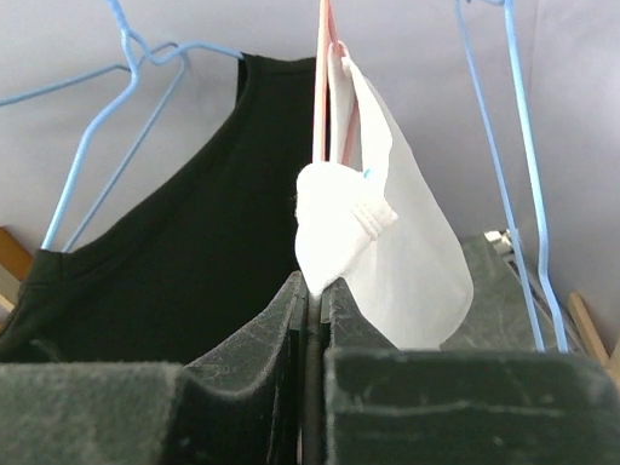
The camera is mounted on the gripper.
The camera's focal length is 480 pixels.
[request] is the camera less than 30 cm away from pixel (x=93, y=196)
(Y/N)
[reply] N
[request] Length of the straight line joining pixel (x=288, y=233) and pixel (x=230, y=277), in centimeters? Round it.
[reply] Approximately 7 cm.
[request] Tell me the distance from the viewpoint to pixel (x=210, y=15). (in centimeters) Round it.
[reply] The depth is 48 cm.
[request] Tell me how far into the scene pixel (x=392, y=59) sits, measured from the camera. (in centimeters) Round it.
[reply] Maybe 54 cm.
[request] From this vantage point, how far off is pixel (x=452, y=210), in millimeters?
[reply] Maybe 730 mm.
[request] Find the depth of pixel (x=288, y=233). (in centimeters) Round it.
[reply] Roughly 40 cm.
